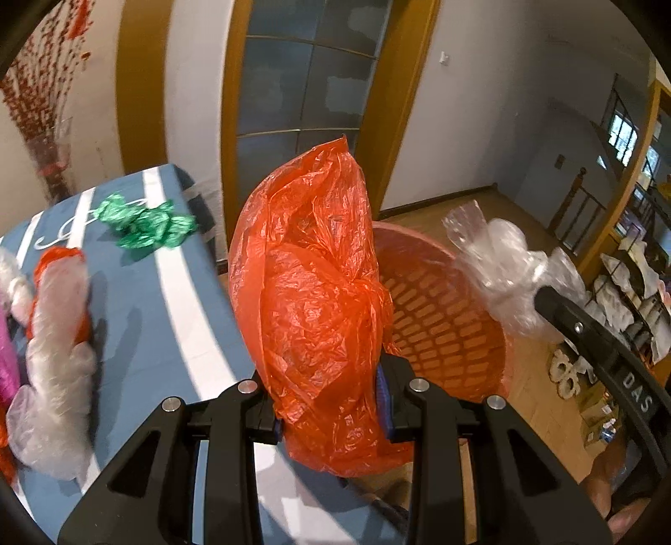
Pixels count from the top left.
Work out how far the point at 199,177 is from the camera's viewpoint. In inches, please. Number only. 31.7
What's the length of the vector from the point at 524,167 to the point at 245,397 (inches)? Number only. 195.0
If I'm looking through this camera, how far away is the point at 542,200 (inches)? Number only. 122.3
Where along the depth axis is the point at 245,397, counting from the camera (inches)? Number only. 2.8
